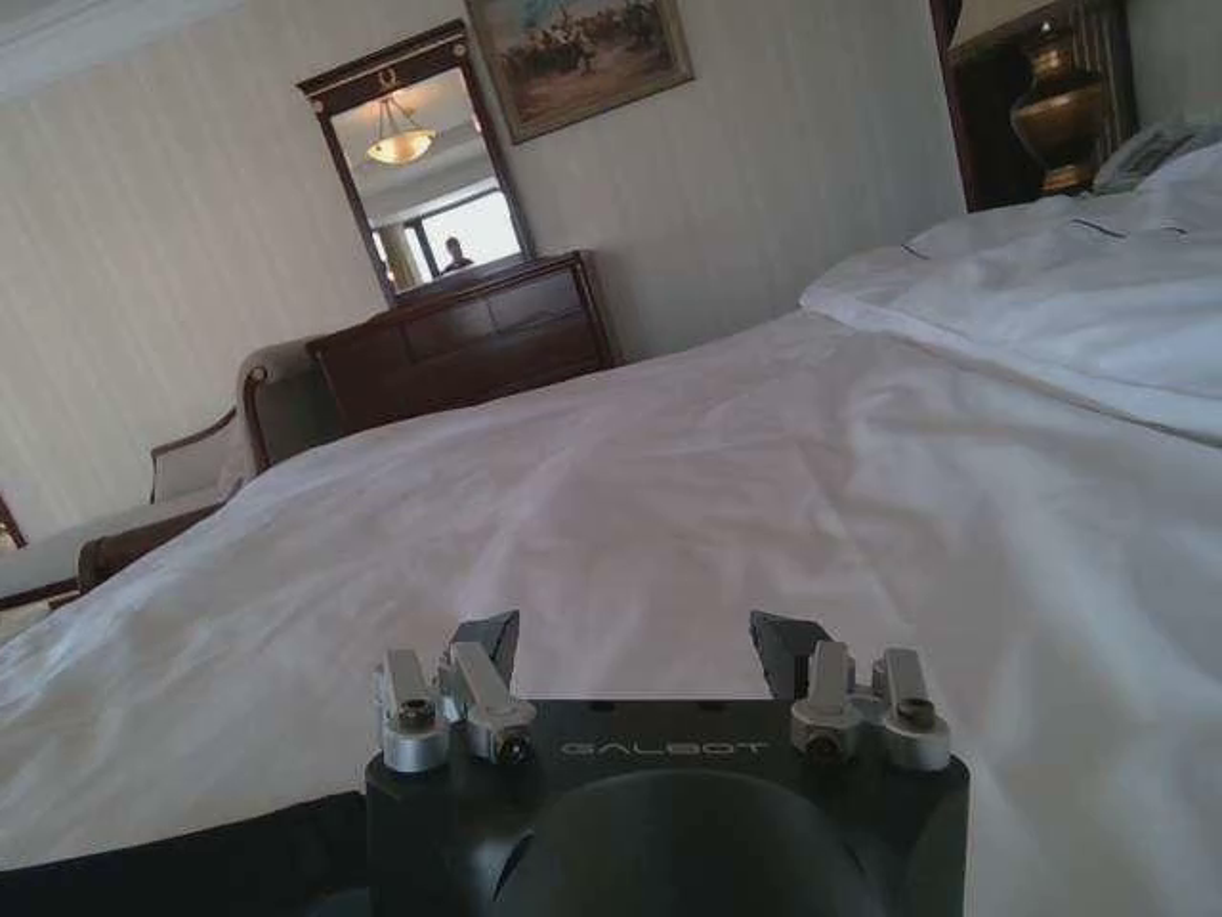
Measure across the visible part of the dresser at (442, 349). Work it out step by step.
True span ≈ 114.8 cm
Edges: (326, 383), (598, 305)
Apparent span = √((598 - 326)² + (383 - 305)²) = 283 px
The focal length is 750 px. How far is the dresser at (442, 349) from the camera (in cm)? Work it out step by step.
Distance = focal length × true span / apparent span = 750 × 114.8 / 283 = 304.2 cm
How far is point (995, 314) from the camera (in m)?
0.610
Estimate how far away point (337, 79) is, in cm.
307.5
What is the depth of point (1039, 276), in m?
0.606
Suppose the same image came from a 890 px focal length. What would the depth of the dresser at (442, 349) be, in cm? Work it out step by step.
Distance = focal length × true span / apparent span = 890 × 114.8 / 283 = 361.0 cm
